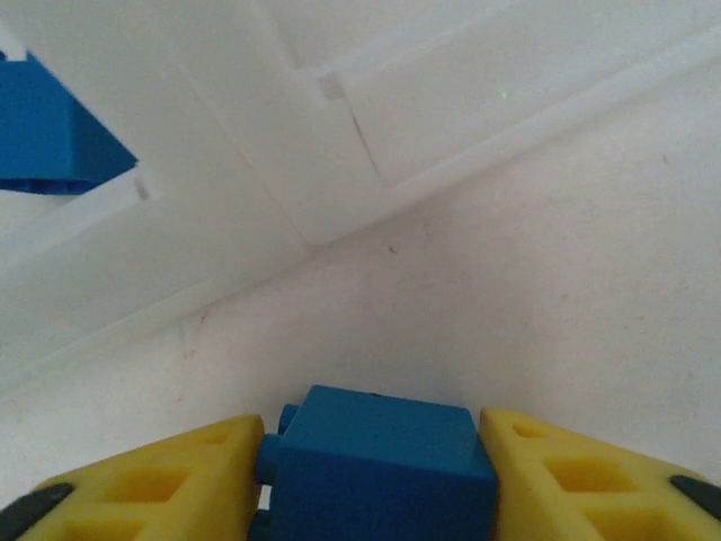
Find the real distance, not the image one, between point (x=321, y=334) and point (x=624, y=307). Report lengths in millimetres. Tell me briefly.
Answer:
Approximately 71 mm.
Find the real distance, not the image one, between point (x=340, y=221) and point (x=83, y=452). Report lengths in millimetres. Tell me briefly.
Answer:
Approximately 99 mm.
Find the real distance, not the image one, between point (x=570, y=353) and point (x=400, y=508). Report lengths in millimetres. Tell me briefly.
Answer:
Approximately 55 mm.
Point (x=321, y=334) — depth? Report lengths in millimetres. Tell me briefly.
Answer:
I'd estimate 107 mm.
